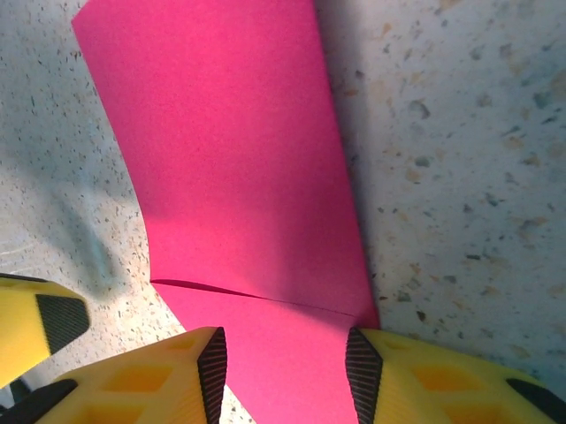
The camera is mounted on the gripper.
### Report the point-to-point distance between pixel (239, 329) and the sheet at pixel (239, 177). Answer in m. Use a full sentence.
A straight line from pixel (239, 329) to the sheet at pixel (239, 177) would be 0.054 m long.

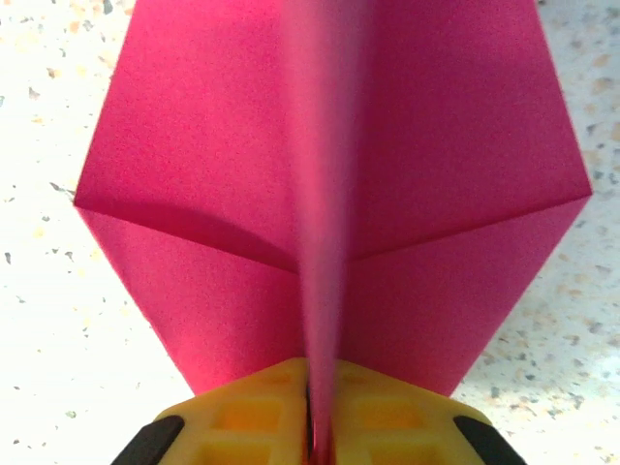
### Report the point-to-point distance between pixel (530, 413) and pixel (246, 306). Answer in m. Use a full sentence.
A straight line from pixel (530, 413) to pixel (246, 306) would be 0.074 m long.

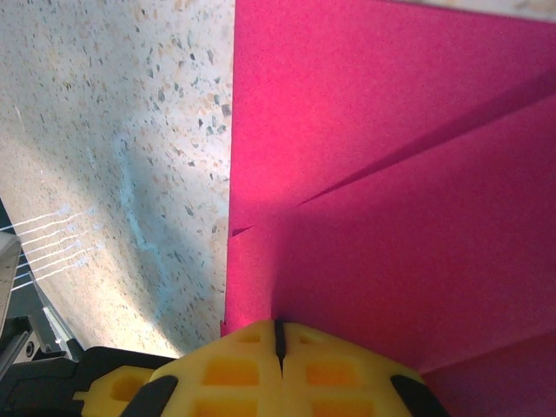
### Report the point-to-point distance between the flat folded layers at pixel (391, 174) and pixel (115, 125). Answer in m. Use a full sentence.
A straight line from the flat folded layers at pixel (391, 174) to pixel (115, 125) would be 0.108 m long.

